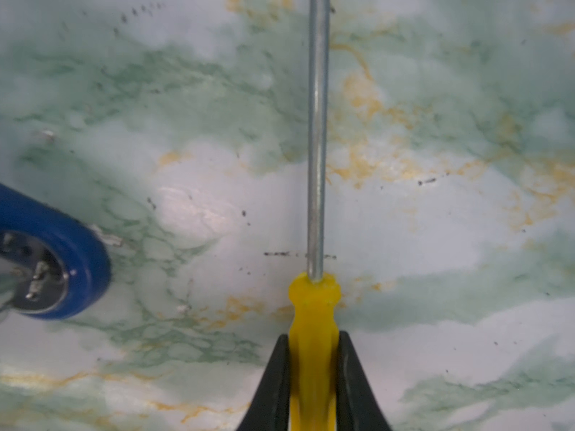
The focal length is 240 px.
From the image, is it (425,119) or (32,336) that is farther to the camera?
(32,336)

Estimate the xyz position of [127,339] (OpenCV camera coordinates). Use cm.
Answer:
(-6.1, 4.4, 9.7)

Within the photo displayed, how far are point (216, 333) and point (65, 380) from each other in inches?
2.50

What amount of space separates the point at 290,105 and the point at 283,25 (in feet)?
0.064

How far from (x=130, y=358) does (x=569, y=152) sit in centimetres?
17.5

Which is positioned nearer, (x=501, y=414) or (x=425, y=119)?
(x=425, y=119)

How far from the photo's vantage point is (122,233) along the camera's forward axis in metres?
0.083

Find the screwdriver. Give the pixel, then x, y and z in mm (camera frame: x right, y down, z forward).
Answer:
(317, 209), at (10, -2, 77)

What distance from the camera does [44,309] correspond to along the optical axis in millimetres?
82

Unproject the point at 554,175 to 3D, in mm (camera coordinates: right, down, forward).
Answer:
(93, -13, 79)

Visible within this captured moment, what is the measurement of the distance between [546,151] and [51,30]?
6.02 inches

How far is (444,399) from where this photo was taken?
0.109 m

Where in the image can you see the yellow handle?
(312, 310)

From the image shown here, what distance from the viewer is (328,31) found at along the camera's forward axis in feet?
0.214

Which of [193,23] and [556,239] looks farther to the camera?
[556,239]

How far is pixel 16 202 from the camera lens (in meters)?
0.076

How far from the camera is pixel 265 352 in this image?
0.099m

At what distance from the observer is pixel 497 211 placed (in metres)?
0.082

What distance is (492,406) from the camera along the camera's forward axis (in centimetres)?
11.1
